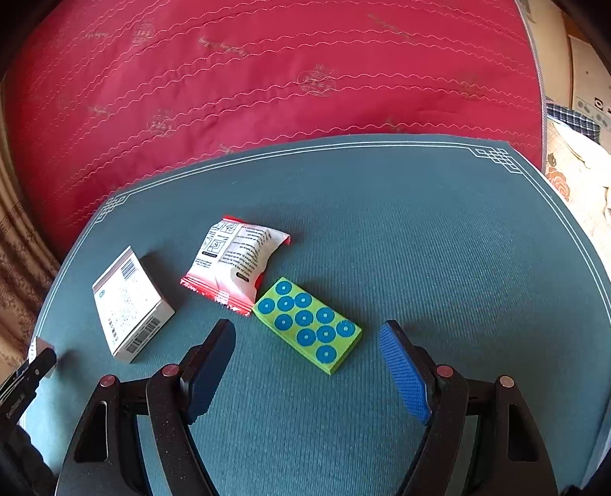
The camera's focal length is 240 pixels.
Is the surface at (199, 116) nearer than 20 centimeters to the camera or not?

No.

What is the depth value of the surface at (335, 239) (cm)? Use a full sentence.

Seen from the camera, the surface at (335, 239) lies at a depth of 18.2 centimeters.

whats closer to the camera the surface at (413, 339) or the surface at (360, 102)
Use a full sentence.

Of the two, the surface at (413, 339) and the surface at (360, 102), the one nearest the camera is the surface at (413, 339).

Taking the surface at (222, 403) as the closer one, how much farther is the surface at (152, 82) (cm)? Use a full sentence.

From the camera, the surface at (152, 82) is more distant than the surface at (222, 403) by 19.9 centimeters.

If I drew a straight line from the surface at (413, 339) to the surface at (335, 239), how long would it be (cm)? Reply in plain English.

Straight-line distance, the surface at (413, 339) to the surface at (335, 239): 9.4 centimeters.

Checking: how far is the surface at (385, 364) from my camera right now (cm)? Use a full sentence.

The distance between the camera and the surface at (385, 364) comes out to 11.4 centimeters.

